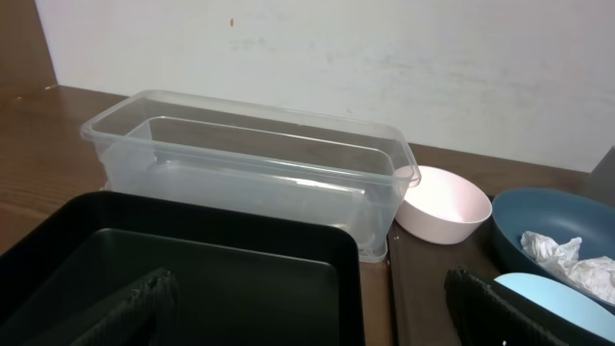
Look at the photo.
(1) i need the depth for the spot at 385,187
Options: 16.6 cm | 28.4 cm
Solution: 28.4 cm
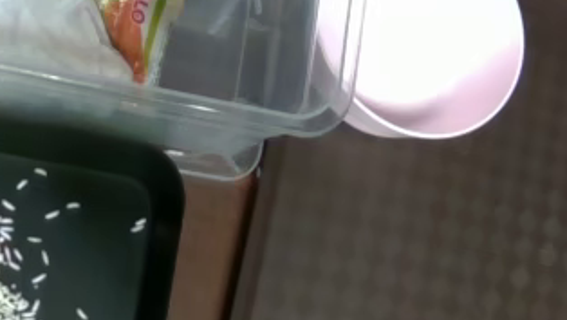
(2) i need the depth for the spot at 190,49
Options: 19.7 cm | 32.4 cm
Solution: 32.4 cm
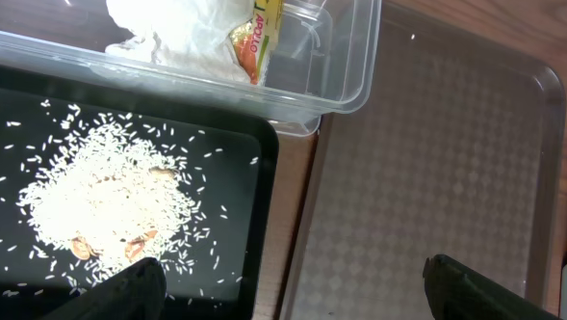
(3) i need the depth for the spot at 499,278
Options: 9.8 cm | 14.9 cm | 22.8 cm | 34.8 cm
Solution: 34.8 cm
